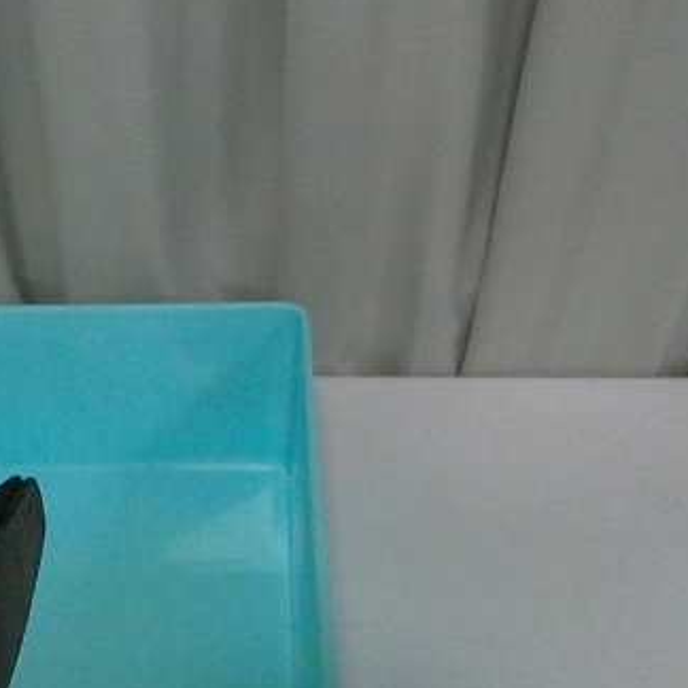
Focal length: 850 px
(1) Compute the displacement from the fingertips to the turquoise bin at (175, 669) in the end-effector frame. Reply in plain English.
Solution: To touch the turquoise bin, the robot must shift its gripper 2in to the left, 10in down and 6in forward.
